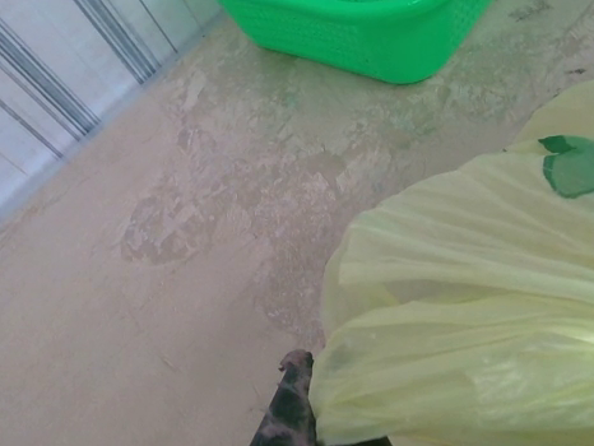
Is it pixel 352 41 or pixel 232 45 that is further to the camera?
pixel 232 45

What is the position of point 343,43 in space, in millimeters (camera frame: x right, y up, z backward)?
(33, 127, -346)

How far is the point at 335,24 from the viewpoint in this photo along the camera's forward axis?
1.065 feet

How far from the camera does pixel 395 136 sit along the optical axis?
346mm

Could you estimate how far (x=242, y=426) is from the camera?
0.915 feet

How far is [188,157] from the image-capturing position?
40.9 cm

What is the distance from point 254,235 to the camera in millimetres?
344

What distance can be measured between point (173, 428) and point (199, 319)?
66mm

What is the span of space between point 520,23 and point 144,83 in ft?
1.196

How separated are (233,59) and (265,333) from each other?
0.270 m

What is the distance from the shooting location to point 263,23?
0.391 metres

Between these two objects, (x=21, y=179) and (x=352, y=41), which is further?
(x=21, y=179)

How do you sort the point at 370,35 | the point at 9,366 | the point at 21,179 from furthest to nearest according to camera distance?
1. the point at 21,179
2. the point at 9,366
3. the point at 370,35

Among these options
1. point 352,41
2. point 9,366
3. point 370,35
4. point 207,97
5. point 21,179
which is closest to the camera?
point 370,35

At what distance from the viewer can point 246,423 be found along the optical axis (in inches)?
10.98

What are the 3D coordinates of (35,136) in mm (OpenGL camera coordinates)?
(-251, 83, -477)

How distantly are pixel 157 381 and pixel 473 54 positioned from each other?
315 mm

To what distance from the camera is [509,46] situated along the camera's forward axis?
35.3cm

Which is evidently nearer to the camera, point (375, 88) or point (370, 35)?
point (370, 35)

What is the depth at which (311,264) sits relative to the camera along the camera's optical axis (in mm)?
317

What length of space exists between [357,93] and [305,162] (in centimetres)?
7.1

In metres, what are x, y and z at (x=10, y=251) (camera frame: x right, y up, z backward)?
(-0.242, -0.024, -0.425)

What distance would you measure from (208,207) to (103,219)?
0.315 ft
